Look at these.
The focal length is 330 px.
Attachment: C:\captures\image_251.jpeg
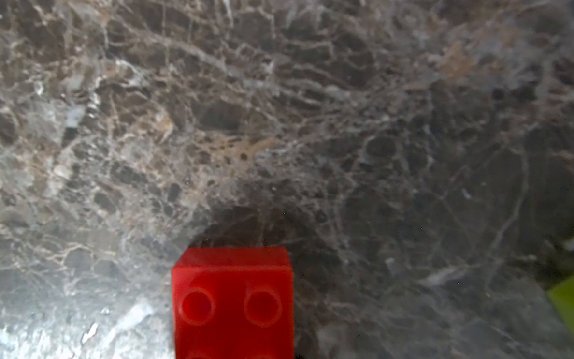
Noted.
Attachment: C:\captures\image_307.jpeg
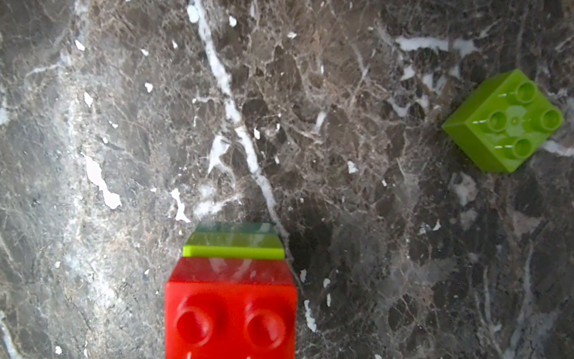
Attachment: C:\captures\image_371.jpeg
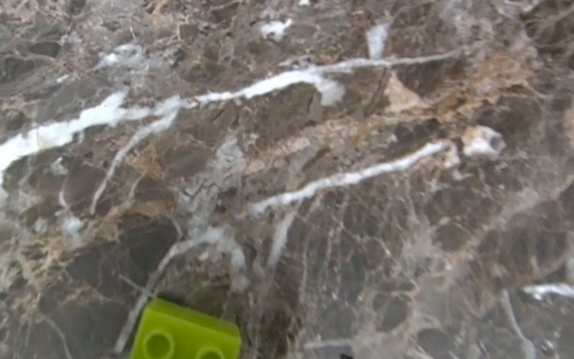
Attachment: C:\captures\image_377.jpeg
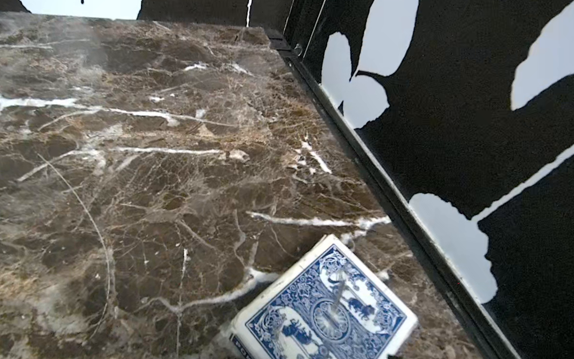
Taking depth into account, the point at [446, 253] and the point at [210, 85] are 10.5 inches apart.
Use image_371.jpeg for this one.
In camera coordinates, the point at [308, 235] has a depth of 5.0 inches.
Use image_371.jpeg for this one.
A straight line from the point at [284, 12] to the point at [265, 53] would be 0.8 inches long.
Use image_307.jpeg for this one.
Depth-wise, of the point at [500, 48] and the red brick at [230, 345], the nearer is the red brick at [230, 345].
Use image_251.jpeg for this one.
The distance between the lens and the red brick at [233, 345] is 3.1 inches.
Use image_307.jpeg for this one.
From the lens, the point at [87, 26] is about 6.1 inches away.
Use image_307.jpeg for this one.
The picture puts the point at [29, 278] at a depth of 6.3 inches.
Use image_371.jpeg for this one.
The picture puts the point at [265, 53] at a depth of 5.4 inches.
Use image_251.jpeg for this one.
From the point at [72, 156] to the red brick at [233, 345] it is 2.9 inches.
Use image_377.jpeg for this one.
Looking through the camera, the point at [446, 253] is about 12.9 inches away.
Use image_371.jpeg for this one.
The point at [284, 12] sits 5.5 inches from the camera.
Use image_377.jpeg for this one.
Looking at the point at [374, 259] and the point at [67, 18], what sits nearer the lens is the point at [374, 259].
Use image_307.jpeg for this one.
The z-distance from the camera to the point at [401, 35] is 7.1 inches.
